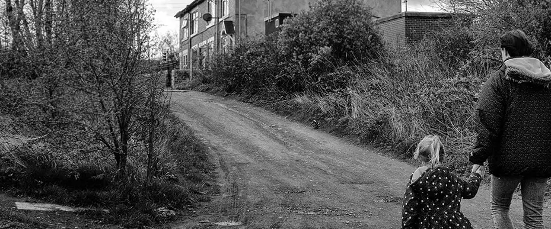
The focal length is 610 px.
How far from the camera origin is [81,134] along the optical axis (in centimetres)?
799

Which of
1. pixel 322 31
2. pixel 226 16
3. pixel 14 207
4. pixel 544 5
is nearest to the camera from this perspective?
pixel 14 207

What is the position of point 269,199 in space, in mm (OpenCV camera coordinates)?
(-75, 1248, 9017)

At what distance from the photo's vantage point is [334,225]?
7.31 m

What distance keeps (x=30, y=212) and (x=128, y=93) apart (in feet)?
5.99

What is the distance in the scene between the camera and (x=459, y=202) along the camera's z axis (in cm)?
423

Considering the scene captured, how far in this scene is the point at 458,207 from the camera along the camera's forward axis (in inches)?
168

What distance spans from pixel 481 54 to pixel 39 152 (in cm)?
992

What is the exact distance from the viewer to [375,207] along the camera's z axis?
27.5ft

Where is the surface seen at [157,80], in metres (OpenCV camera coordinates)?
(-1.62, -0.47, 8.54)

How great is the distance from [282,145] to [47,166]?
21.6ft

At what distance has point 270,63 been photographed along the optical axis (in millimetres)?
21414

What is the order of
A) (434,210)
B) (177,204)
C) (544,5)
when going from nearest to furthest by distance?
(434,210)
(177,204)
(544,5)

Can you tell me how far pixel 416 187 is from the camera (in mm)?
4283

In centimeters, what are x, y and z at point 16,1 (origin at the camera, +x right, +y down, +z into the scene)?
(-565, -249, 1368)

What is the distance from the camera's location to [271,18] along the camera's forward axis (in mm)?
32441

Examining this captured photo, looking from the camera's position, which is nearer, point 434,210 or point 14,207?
point 434,210

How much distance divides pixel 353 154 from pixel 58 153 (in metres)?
6.57

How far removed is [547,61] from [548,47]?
155cm

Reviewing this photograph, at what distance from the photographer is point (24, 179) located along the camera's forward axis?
7865 mm

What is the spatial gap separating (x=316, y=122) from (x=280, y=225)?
9.15 metres

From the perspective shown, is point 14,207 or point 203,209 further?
point 203,209

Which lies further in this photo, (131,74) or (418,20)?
(418,20)
